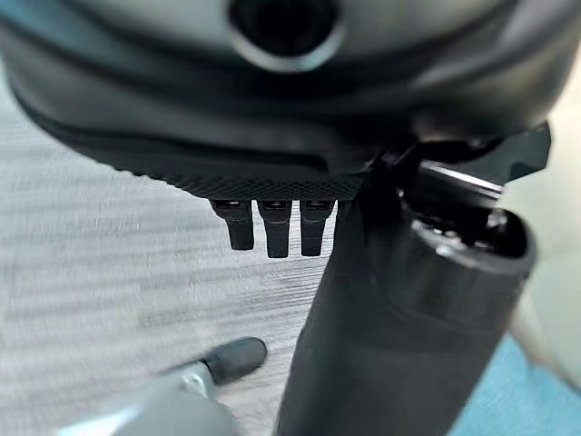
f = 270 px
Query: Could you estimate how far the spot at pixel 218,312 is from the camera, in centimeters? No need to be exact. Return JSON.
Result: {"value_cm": 53}
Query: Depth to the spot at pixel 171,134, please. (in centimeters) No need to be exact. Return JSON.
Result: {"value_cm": 6}
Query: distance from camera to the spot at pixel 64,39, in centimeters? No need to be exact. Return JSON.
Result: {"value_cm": 4}
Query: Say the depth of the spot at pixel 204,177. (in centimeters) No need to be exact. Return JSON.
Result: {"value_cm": 7}
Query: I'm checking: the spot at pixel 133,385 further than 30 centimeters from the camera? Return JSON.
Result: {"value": true}
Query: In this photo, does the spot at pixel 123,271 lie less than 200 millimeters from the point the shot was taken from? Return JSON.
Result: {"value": false}
